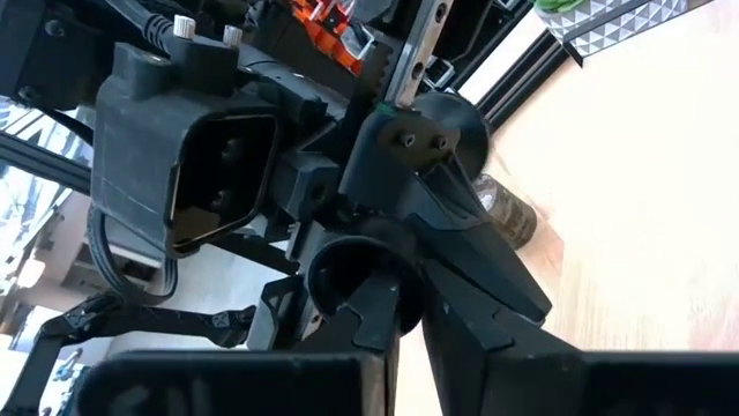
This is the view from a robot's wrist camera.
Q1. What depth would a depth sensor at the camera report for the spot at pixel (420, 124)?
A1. I'd say 0.13 m.

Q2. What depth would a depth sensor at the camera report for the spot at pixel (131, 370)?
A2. I'd say 0.03 m.

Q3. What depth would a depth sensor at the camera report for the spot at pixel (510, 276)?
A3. I'd say 0.12 m.

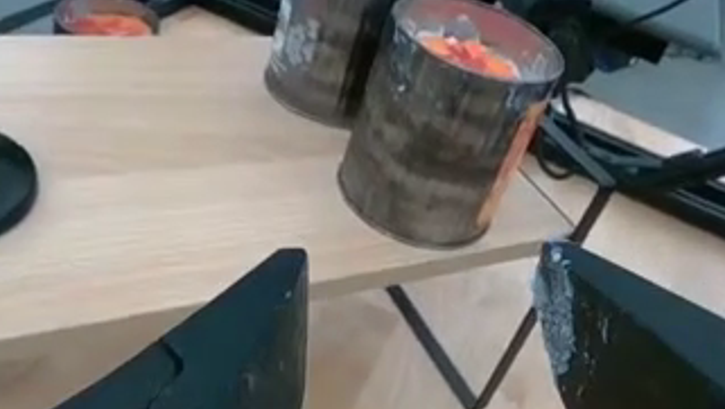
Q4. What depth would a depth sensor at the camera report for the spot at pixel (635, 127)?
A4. I'd say 0.82 m.

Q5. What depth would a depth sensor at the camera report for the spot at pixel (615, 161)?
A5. I'd say 0.70 m.

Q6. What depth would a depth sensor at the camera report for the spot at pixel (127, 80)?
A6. I'd say 0.37 m.

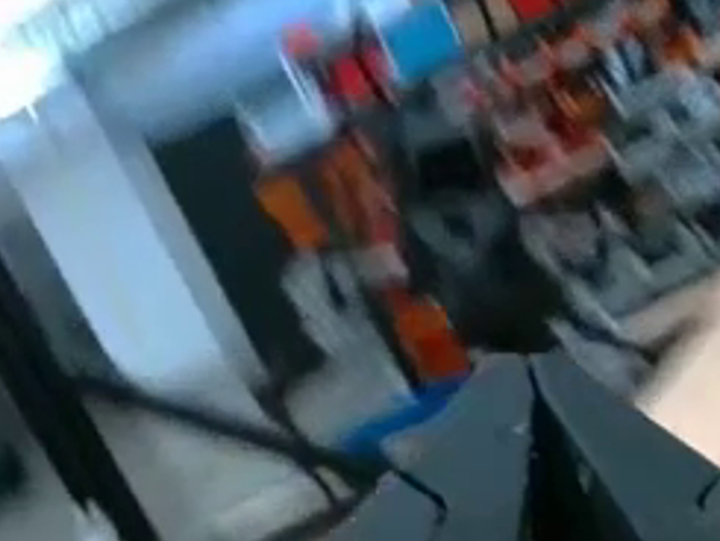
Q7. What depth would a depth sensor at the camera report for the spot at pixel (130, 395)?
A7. I'd say 0.79 m.

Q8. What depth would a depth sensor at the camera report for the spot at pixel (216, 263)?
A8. I'd say 4.75 m.

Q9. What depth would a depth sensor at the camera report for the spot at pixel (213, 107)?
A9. I'd say 4.63 m.

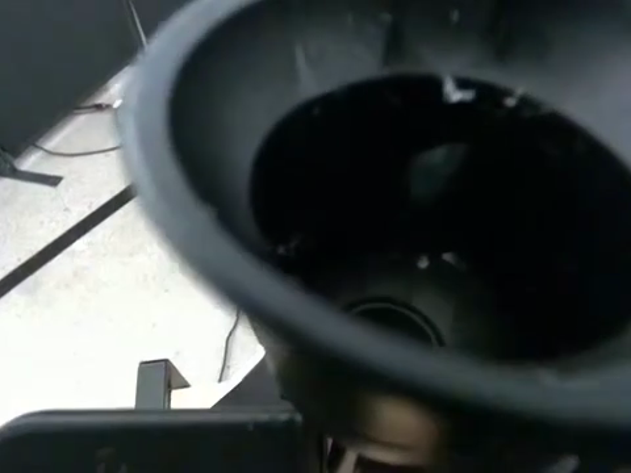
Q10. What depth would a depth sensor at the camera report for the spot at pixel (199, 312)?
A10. I'd say 1.29 m.

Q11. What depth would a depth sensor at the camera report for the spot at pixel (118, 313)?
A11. I'd say 1.30 m.

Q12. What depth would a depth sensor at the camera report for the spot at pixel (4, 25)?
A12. I'd say 1.50 m.

